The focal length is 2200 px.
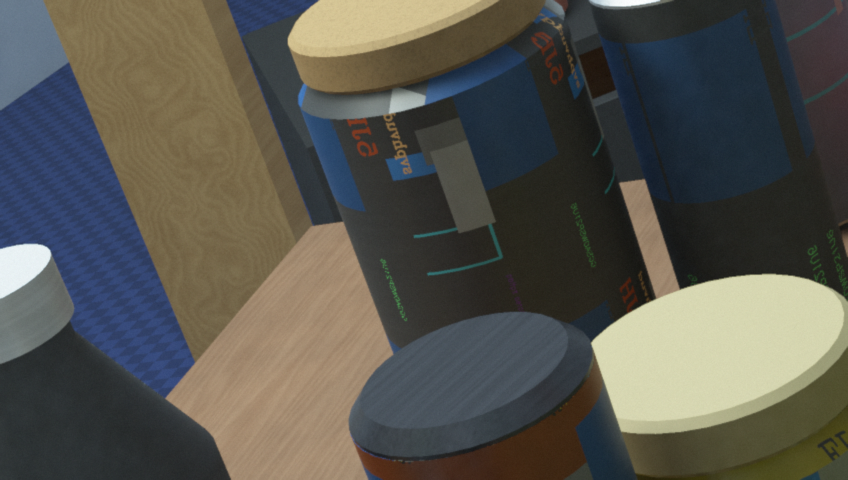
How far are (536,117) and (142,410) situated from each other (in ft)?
0.646

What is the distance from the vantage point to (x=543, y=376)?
0.438m

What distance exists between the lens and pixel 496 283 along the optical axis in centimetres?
63.4

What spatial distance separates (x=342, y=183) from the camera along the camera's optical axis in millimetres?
641

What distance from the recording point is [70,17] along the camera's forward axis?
8.899ft

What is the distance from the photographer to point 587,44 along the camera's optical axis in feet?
4.878

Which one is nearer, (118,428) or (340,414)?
(118,428)

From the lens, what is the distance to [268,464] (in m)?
0.744

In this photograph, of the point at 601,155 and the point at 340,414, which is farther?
the point at 340,414

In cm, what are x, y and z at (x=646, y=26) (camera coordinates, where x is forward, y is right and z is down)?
(63.8, 6.4, -6.2)

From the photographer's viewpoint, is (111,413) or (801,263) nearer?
(111,413)

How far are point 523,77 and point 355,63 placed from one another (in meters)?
0.047

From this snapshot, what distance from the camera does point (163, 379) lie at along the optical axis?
2.964 metres

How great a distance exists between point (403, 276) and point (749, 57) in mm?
119

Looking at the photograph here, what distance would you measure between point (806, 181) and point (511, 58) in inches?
4.21

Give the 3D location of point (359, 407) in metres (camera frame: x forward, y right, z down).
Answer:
(0.453, -0.013, 0.034)

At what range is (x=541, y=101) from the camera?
2.047 feet
